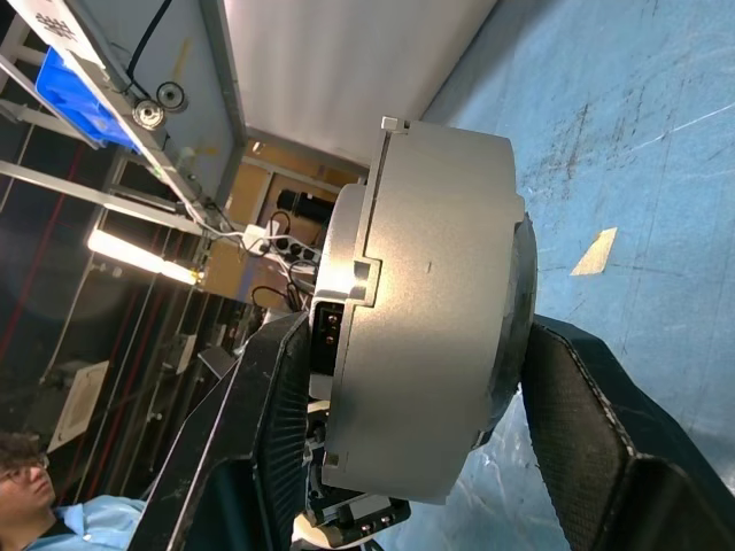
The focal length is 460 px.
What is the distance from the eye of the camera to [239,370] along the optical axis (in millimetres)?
74

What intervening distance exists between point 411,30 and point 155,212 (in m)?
0.727

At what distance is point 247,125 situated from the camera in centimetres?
108.6

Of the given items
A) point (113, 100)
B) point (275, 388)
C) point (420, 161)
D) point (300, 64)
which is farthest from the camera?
point (300, 64)

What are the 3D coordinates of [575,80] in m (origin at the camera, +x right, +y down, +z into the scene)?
(0.153, -0.139, 0.320)

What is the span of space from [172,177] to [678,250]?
2.324 ft

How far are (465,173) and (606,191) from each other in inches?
7.50

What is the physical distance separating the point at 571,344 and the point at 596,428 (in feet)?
0.052

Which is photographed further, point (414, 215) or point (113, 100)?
point (113, 100)

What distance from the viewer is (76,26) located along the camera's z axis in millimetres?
366

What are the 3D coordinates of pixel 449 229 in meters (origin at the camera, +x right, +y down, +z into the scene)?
(0.017, -0.009, 0.086)

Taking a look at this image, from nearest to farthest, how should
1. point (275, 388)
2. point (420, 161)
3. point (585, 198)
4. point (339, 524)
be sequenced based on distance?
point (275, 388)
point (420, 161)
point (339, 524)
point (585, 198)

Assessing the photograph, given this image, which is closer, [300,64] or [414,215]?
[414,215]

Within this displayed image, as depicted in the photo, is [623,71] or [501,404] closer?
[501,404]

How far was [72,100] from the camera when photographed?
55.5 centimetres

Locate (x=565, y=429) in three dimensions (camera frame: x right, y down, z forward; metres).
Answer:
(0.035, 0.026, 0.076)

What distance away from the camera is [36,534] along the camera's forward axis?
94.3 cm

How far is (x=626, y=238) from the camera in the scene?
219 millimetres

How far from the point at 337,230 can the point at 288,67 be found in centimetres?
86.8

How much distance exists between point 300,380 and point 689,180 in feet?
0.641

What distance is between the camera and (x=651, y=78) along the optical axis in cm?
23.8

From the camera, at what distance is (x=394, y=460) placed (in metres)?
0.090

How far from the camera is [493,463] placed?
26.6 cm
